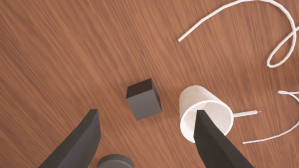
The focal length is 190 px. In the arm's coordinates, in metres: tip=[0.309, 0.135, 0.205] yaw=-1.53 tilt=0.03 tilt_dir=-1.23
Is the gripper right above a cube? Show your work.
Cube: at (143, 99)
Where the gripper would land: (144, 46)
Error right in the picture ≈ -0.001 m
Error up in the picture ≈ -0.081 m
Picture right, in the arm's axes = (cos(yaw), sin(yaw)) = (cos(-1.53), sin(-1.53)) = (0.041, -0.999)
Picture up, in the arm's axes = (-sin(yaw), cos(yaw)) = (0.999, 0.041)
Move = error right × picture right + error up × picture up = -0.001 × (0.041, -0.999) + (-0.081) × (0.999, 0.041) = (-0.081, -0.002) m
New position = tip + move = (0.309, 0.135) + (-0.081, -0.002) = (0.228, 0.133) m
Distance to move = √((-0.081)² + (-0.002)²) = 0.081 m
Lined up (within 0.02 m)? 0.081 ≥ 0.02, so no
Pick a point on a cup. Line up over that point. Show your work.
Cup: at (211, 109)
Where the gripper would land: (144, 46)
Error right in the picture ≈ 0.130 m
Error up in the picture ≈ -0.116 m
Picture right, in the arm's axes = (cos(yaw), sin(yaw)) = (cos(-1.53), sin(-1.53)) = (0.041, -0.999)
Picture up, in the arm's axes = (-sin(yaw), cos(yaw)) = (0.999, 0.041)
Move = error right × picture right + error up × picture up = 0.130 × (0.041, -0.999) + (-0.116) × (0.999, 0.041) = (-0.111, -0.135) m
New position = tip + move = (0.309, 0.135) + (-0.111, -0.135) = (0.198, 0.000) m
Distance to move = √((-0.111)² + (-0.135)²) = 0.175 m
Lined up before the move (within 0.02 m)? 0.175 ≥ 0.02, so no
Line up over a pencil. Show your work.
Pencil: at (247, 113)
Where the gripper would land: (144, 46)
Error right in the picture ≈ 0.213 m
Error up in the picture ≈ -0.140 m
Picture right, in the arm's axes = (cos(yaw), sin(yaw)) = (cos(-1.53), sin(-1.53)) = (0.041, -0.999)
Picture up, in the arm's axes = (-sin(yaw), cos(yaw)) = (0.999, 0.041)
Move = error right × picture right + error up × picture up = 0.213 × (0.041, -0.999) + (-0.140) × (0.999, 0.041) = (-0.131, -0.219) m
New position = tip + move = (0.309, 0.135) + (-0.131, -0.219) = (0.178, -0.084) m
Distance to move = √((-0.131)² + (-0.219)²) = 0.255 m
Lined up before the move (within 0.02 m)? 0.255 ≥ 0.02, so no
